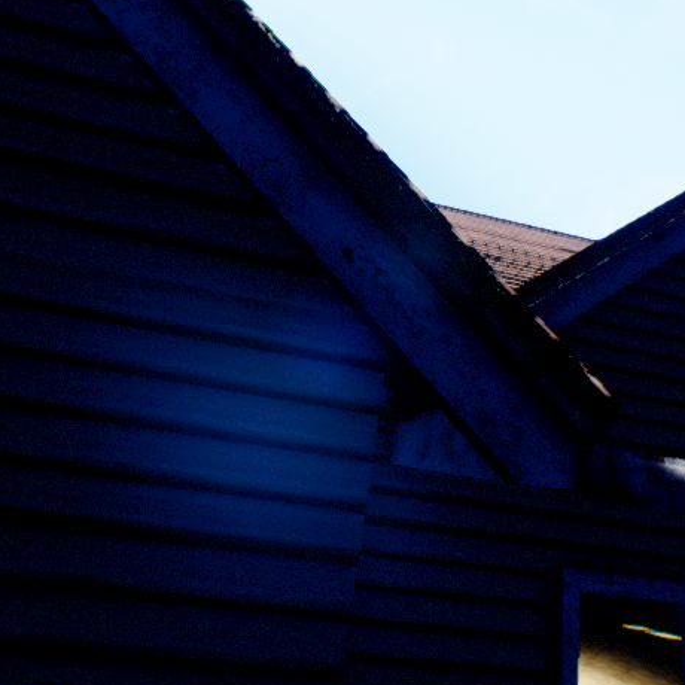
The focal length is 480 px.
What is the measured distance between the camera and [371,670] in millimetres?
2680

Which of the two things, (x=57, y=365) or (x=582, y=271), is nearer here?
(x=57, y=365)

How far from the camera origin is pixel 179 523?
1.66 m

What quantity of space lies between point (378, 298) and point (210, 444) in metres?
0.82

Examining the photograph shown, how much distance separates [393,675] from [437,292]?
7.60ft

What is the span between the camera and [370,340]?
1849 mm

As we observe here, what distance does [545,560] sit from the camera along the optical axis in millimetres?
2888

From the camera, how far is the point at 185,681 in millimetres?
1575

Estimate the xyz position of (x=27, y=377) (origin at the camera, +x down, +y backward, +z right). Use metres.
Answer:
(0.11, -1.69, -1.04)

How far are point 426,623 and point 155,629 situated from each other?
1695 millimetres

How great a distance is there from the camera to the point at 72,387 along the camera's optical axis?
170cm

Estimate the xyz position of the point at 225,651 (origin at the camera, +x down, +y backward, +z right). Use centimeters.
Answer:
(95, -160, -35)

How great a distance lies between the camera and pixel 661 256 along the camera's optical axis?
2.96 m

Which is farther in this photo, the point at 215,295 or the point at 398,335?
the point at 215,295

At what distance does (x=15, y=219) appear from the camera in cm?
179

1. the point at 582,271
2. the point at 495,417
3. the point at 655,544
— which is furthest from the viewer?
the point at 655,544

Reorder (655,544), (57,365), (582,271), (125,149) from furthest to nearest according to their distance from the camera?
1. (655,544)
2. (582,271)
3. (125,149)
4. (57,365)

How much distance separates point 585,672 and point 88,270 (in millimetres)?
10632

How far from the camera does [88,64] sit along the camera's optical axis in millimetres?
1946

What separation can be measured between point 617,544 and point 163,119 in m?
3.41

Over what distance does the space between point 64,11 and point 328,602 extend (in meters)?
2.53

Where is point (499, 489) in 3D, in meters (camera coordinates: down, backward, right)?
(0.88, -2.94, 0.97)

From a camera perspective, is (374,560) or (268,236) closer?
(268,236)
